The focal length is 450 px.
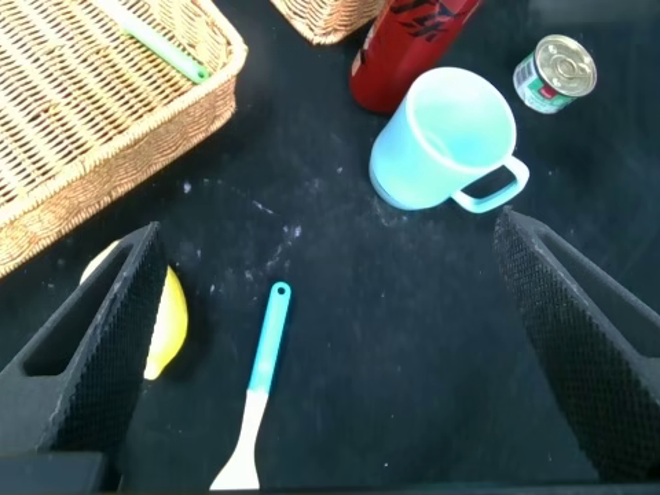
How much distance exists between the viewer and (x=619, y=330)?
0.088 m

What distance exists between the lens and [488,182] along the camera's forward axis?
41.5 cm

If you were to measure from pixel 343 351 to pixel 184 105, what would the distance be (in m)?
0.205

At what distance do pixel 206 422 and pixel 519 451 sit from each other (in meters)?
0.237

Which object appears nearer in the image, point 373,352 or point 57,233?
point 57,233

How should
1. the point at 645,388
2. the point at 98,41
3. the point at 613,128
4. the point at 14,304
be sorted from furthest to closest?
the point at 613,128 → the point at 98,41 → the point at 14,304 → the point at 645,388

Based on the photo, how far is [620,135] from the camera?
0.477 meters

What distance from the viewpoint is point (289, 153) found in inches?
14.39

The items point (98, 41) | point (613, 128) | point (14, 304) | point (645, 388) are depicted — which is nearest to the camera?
point (645, 388)

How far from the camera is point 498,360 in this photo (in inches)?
14.46

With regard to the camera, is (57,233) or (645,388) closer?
(645,388)

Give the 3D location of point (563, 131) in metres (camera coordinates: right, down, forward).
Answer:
(0.230, -0.115, 0.457)

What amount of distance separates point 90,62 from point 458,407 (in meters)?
0.389

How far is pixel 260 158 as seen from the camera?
14.03 inches

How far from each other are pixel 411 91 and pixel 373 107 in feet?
0.319

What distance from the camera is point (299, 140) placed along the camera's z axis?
1.217 ft

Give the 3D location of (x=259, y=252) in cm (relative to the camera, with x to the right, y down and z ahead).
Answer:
(-5.4, 0.4, 33.5)

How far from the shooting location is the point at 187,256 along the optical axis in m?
0.319

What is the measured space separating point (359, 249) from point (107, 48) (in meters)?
0.256

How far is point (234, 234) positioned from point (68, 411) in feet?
0.883

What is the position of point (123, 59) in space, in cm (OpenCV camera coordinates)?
(-16.4, -14.9, 33.7)

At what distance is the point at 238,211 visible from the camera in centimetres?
33.9

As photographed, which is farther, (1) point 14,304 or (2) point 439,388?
(2) point 439,388
